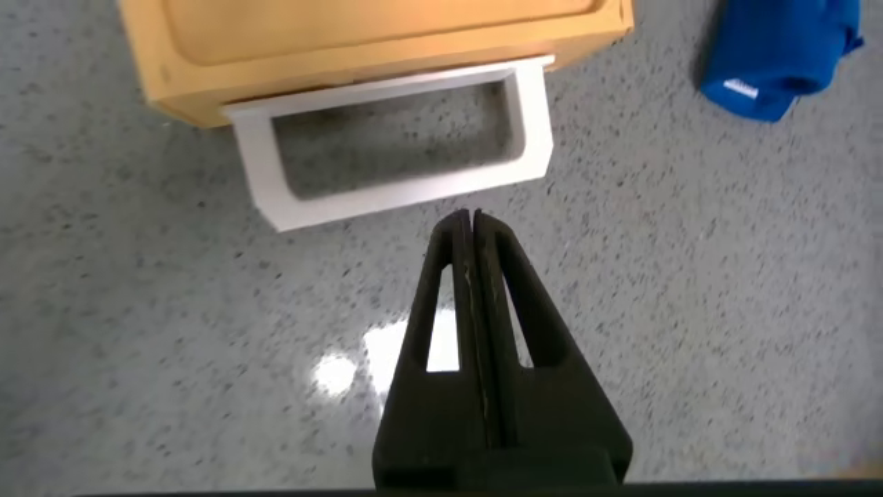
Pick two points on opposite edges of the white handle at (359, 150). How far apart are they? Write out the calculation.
Real span ~ 14.4 cm
Endpoints: (246, 169), (548, 119)
Span in pixels = sqrt((548 - 246)**2 + (169 - 119)**2) = 306 px
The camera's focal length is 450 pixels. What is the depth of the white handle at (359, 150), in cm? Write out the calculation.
Distance from the camera = focal length * real span / span in pixels = 450 * 14.4 / 306 = 21.2 cm
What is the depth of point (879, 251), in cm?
34.2
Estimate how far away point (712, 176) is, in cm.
29.8
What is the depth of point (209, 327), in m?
0.238
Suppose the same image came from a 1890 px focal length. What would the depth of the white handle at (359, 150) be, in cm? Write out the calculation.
Distance from the camera = focal length * real span / span in pixels = 1890 * 14.4 / 306 = 88.9 cm
